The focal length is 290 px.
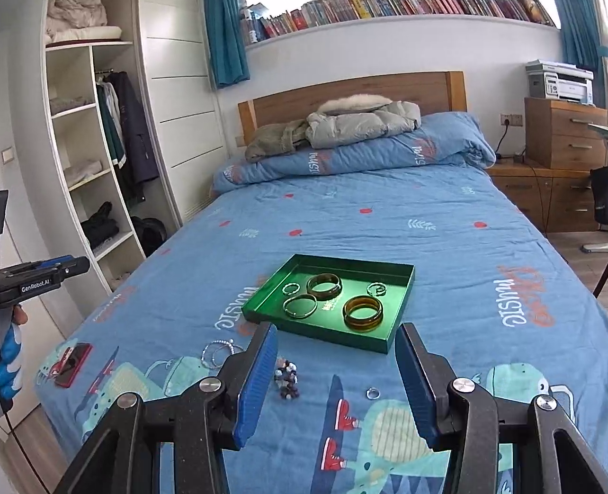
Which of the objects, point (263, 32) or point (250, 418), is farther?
point (263, 32)

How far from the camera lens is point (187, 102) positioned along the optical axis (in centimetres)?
173.1

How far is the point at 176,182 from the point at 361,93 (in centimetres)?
130.9

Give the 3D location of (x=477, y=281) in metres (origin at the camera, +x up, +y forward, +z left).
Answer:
(-0.071, 0.527, -0.358)

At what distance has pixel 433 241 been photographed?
724 millimetres

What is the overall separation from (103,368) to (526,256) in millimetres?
1056

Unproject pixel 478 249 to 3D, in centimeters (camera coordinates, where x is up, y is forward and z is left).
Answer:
(-0.6, 63.0, -42.9)

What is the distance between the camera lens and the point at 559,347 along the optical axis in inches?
12.44

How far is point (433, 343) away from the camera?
423 millimetres

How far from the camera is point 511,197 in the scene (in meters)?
1.364

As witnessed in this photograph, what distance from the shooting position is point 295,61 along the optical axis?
1739 mm

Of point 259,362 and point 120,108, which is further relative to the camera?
point 120,108

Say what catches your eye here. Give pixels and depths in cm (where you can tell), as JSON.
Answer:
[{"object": "small ring", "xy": [371, 392]}, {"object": "red phone", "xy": [74, 357]}, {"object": "dark bead bracelet", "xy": [287, 378]}, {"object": "green tray", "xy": [315, 332], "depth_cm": 49.0}, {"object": "amber bangle", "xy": [362, 311]}]

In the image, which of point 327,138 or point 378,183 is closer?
point 378,183

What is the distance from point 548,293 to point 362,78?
1696 mm

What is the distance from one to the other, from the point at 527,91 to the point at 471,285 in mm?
1814

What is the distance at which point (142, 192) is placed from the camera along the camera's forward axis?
65.33 inches

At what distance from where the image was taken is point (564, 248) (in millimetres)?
1223
